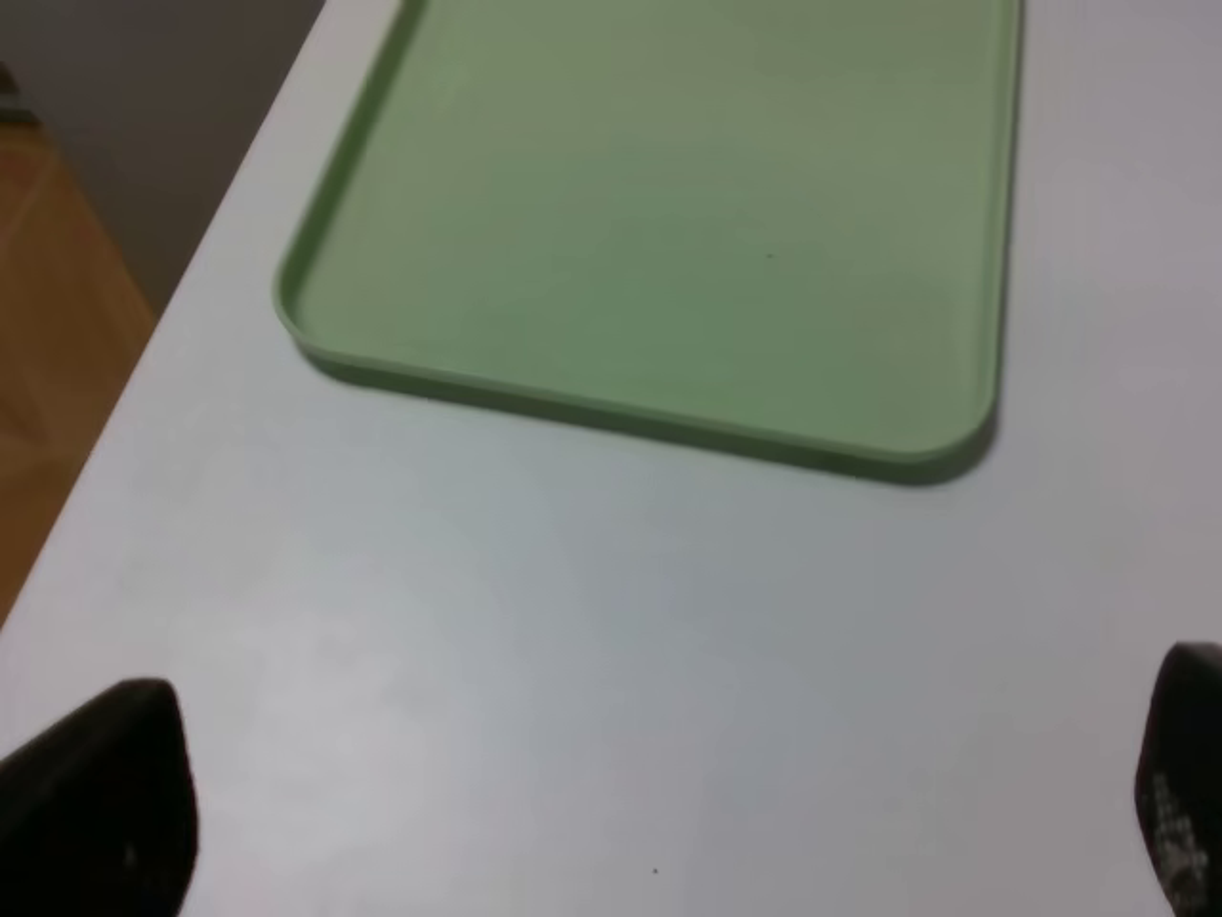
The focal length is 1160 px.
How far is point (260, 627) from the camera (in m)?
0.373
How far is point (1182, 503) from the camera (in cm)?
39.0
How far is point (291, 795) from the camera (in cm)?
34.5
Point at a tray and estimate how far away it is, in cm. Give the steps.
Pixel: (694, 220)
Opposite edges: (315, 198), (1005, 241)
Size in pixels = sqrt((1005 - 315)^2 + (241 - 198)^2) = 691 px
Physical size ≈ 26.6 cm
Depth = focal length * physical size / size in pixels = 1160 * 26.6 / 691 = 44.7 cm
